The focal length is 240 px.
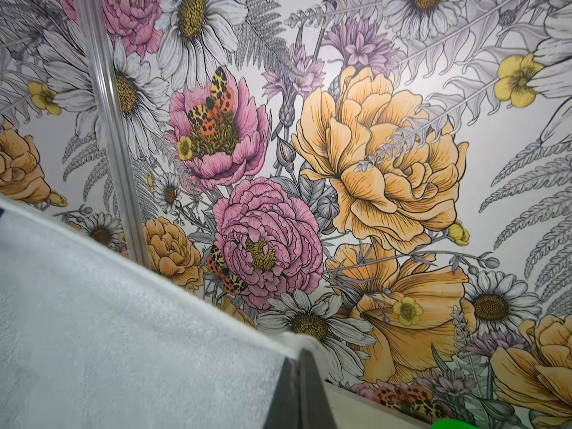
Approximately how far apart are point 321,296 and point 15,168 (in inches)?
30.53

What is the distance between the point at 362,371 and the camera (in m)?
0.576

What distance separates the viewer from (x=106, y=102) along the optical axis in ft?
2.421

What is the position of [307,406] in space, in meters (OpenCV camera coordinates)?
(0.006, 0.049, 0.062)

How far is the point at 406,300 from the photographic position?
1.604 ft

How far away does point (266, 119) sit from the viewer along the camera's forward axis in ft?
1.834

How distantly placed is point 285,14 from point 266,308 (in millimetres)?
651

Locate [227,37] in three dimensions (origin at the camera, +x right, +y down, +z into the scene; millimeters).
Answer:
(-126, -363, 559)

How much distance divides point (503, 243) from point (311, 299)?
406 mm

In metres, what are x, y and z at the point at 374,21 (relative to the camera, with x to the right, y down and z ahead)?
(0.154, -0.309, 0.422)

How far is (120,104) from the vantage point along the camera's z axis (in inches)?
30.03

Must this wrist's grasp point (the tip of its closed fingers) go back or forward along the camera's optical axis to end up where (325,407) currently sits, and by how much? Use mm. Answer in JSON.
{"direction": "back", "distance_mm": 30}

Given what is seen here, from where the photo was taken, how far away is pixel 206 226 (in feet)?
2.373

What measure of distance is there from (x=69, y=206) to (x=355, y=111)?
2.562ft

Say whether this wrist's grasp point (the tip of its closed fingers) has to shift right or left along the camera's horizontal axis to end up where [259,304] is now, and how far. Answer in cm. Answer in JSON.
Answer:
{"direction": "left", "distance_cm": 8.1}

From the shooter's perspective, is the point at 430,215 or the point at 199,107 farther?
the point at 199,107

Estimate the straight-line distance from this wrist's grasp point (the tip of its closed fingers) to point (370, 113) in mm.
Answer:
457

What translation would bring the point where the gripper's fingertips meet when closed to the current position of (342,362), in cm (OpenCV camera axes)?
(14.3, 30.6, 50.7)

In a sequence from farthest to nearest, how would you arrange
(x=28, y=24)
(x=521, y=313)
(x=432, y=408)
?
1. (x=28, y=24)
2. (x=432, y=408)
3. (x=521, y=313)

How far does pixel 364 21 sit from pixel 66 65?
2.420ft

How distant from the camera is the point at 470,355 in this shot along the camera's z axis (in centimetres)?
45.0

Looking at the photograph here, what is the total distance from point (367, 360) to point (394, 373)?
2.52 inches

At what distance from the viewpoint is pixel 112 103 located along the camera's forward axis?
0.749m

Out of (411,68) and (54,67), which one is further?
(54,67)

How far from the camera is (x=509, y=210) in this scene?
379 mm

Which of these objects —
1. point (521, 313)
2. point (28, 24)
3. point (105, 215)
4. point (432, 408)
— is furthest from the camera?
point (105, 215)

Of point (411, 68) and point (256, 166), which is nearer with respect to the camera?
point (411, 68)
